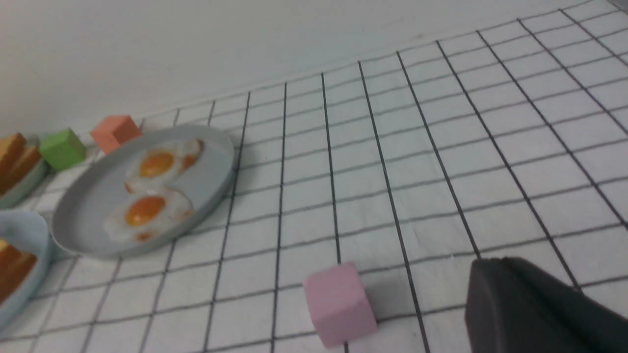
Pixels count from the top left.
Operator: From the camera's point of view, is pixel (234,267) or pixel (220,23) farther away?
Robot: pixel (220,23)
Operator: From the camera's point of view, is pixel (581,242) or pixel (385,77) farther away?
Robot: pixel (385,77)
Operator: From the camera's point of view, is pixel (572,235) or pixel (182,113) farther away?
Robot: pixel (182,113)
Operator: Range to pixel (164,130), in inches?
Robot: 20.1
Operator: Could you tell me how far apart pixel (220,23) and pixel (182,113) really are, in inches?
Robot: 4.9
